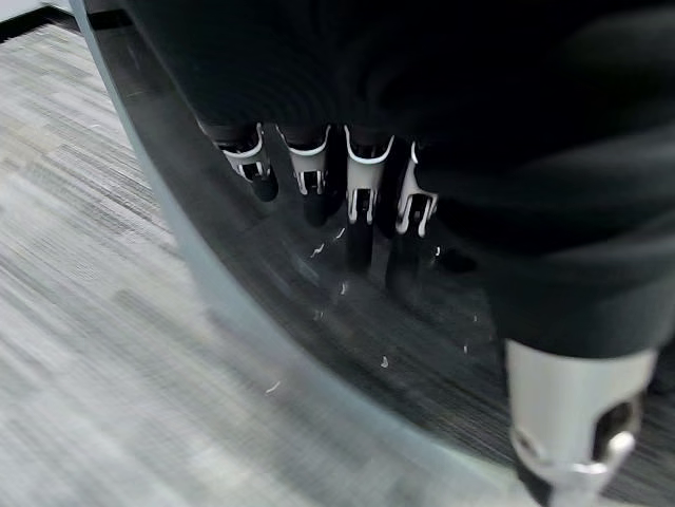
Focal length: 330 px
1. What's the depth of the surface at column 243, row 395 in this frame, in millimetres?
483 millimetres
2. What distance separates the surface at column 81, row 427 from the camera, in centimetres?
43.5 centimetres
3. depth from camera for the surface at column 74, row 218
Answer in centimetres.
62.1 centimetres
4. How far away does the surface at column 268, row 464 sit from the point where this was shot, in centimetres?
44.1 centimetres
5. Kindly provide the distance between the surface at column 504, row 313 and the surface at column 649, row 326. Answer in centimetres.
2.6 centimetres
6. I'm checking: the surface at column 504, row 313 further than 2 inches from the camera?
Yes
